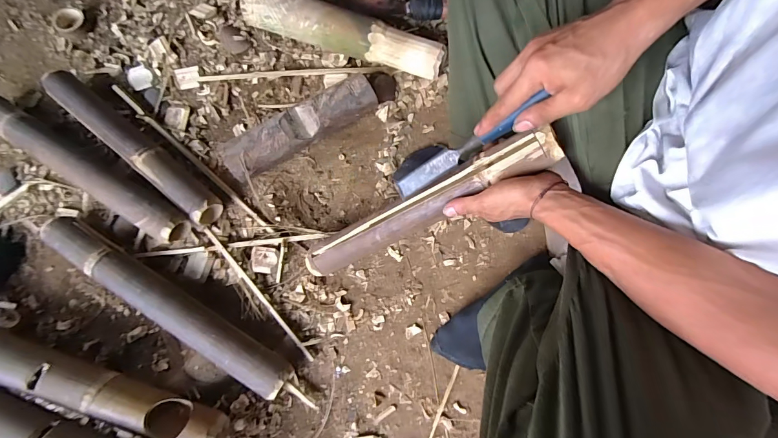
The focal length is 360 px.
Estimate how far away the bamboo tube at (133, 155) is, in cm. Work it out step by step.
Edge pixels: (49, 73), (218, 218)
Actual span ≈ 38.7 cm
Apparent span = √((218 − 49)² + (218 − 73)²) = 223 px
Distance = focal length × actual span / apparent span = 360 × 38.7 / 223 = 62.5 cm
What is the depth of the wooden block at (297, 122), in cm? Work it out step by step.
Edge pixels: (225, 167), (371, 84)
Actual span ≈ 29.1 cm
Apparent span = √((371 − 225)² + (167 − 84)²) = 168 px
Distance = focal length × actual span / apparent span = 360 × 29.1 / 168 = 62.4 cm
